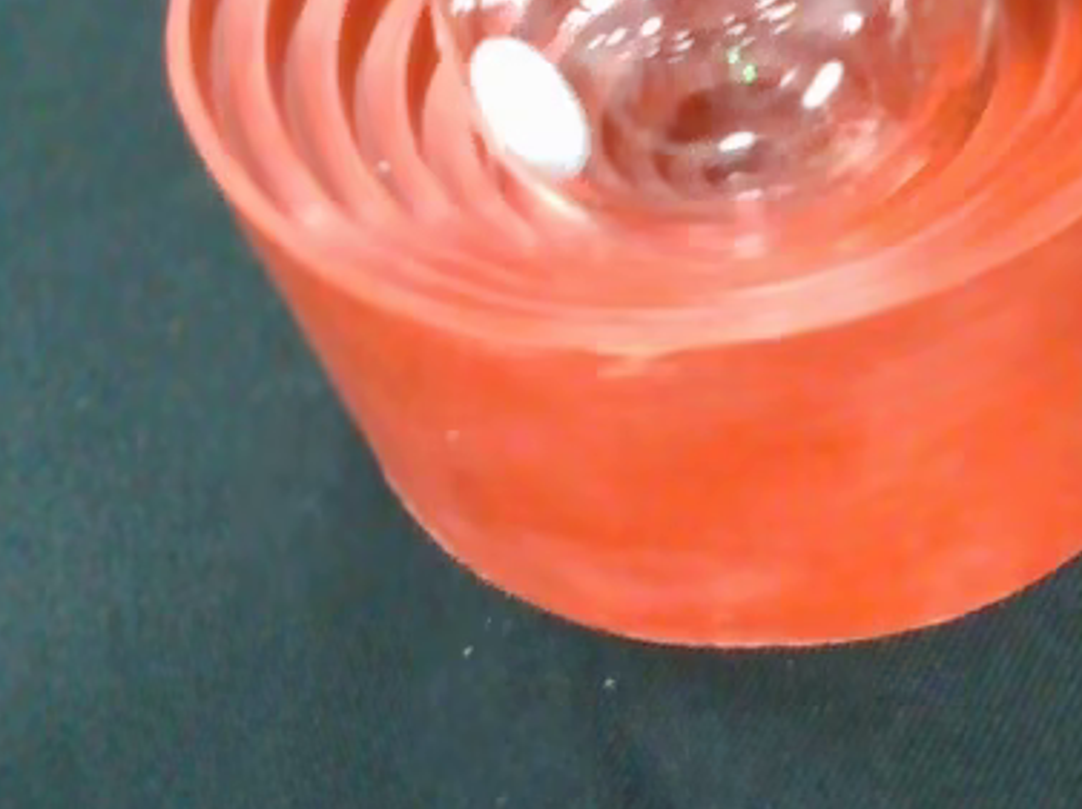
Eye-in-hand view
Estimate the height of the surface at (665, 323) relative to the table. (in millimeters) It's 48 mm up.
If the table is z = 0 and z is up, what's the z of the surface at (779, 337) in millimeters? It's 49 mm up.
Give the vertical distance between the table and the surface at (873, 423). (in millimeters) Its height is 35 mm.
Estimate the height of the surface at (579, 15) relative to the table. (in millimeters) Its height is 48 mm.
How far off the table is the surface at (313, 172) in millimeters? Its height is 42 mm.
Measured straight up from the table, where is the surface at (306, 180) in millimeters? It's 43 mm up.
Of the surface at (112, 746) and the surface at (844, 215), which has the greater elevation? It's the surface at (844, 215).
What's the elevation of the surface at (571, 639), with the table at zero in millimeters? It's 0 mm up.
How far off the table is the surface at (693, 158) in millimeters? It's 37 mm up.
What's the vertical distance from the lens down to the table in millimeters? It's 145 mm up.
